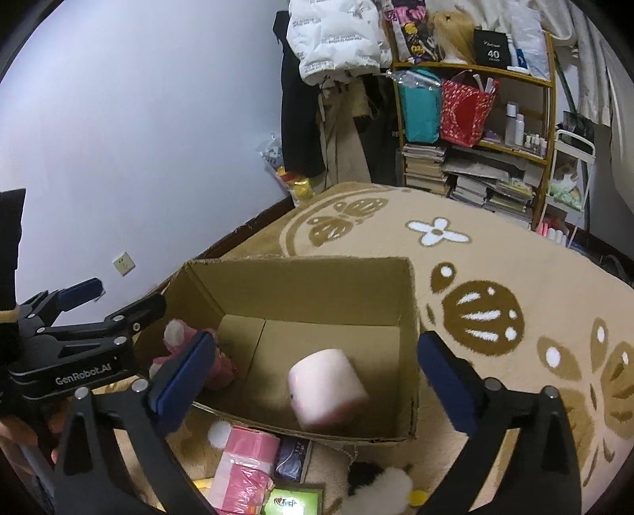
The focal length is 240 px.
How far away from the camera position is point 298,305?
0.267 m

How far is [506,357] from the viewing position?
19.6 centimetres

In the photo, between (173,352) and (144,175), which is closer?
(173,352)

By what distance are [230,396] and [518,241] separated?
493 mm

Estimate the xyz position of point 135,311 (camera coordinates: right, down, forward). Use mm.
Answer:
(-117, 31, 124)

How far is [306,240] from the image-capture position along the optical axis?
1.444 feet

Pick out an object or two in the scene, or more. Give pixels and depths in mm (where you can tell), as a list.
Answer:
- black-and-white plush [380, 483]
- pale pink roll-shaped plush [327, 390]: 170 mm
- open cardboard box [301, 277]: 232 mm
- green packet [293, 501]
- pink plush bear [178, 344]

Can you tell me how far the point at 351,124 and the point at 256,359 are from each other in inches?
40.05

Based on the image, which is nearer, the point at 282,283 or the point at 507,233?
the point at 282,283

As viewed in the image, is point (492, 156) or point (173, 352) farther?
point (492, 156)

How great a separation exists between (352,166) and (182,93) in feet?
2.812

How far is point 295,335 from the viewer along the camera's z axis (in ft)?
0.923

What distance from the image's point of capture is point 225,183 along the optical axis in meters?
1.078

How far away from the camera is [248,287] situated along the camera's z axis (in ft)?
0.857

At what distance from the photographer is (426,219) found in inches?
15.98

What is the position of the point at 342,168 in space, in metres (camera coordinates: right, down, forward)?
(0.124, -0.450, 1.095)

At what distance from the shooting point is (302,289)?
0.801 feet

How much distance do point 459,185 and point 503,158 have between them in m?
0.250
